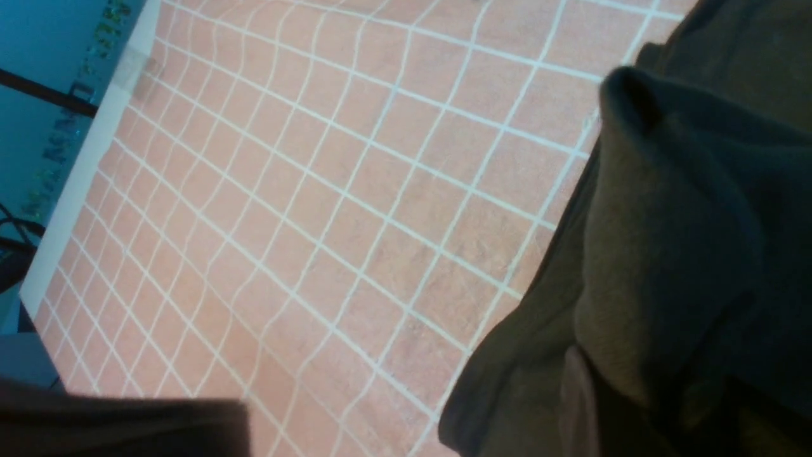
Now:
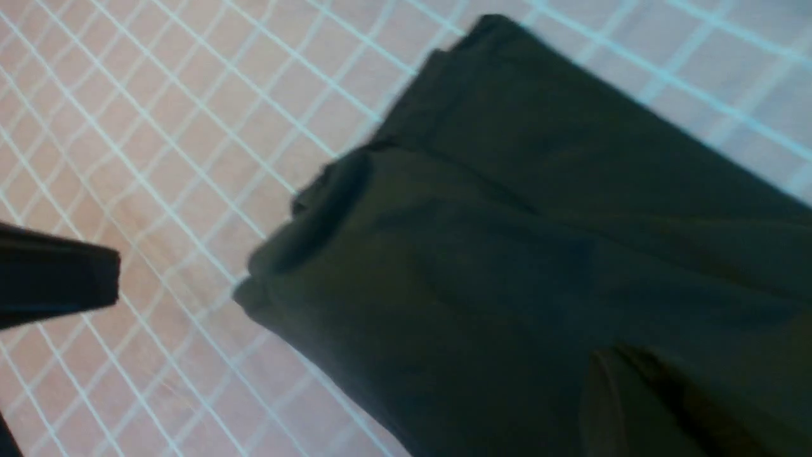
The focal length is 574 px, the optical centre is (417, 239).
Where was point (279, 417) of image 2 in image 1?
out of view
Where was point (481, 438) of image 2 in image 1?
out of view
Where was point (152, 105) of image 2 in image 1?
[291, 206]
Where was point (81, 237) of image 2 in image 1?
[237, 376]
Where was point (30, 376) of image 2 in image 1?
out of view
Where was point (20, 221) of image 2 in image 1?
[171, 368]
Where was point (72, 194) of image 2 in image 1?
[220, 326]
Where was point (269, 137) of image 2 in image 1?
[437, 213]
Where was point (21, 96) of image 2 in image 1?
[156, 228]
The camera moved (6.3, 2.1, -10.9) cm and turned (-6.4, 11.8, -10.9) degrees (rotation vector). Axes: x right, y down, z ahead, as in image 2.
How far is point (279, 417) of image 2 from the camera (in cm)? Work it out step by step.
In image 1: out of view, so can't triangulate
Depth by eye: about 38.2 cm
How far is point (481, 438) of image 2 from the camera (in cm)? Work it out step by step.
In image 1: out of view, so can't triangulate
Depth by eye: about 32.2 cm
